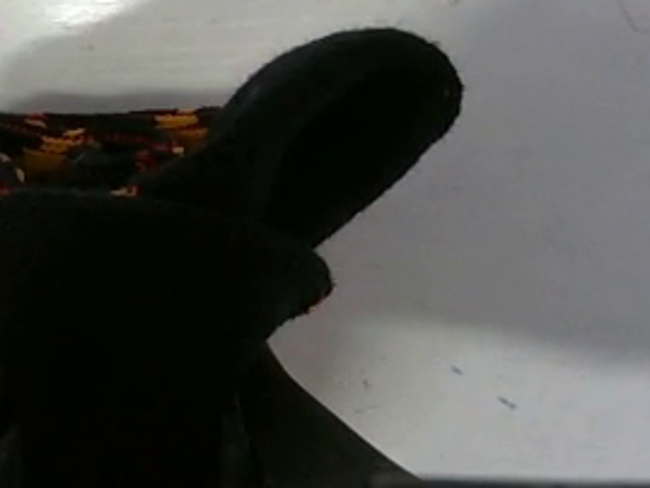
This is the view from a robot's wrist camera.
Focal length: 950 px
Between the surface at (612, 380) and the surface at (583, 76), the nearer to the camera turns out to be the surface at (583, 76).
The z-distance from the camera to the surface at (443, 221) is 15.1cm.
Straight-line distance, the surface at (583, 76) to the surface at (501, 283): 3.6cm.
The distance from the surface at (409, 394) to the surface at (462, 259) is 2.9cm.
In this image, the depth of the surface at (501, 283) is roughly 15.5cm.
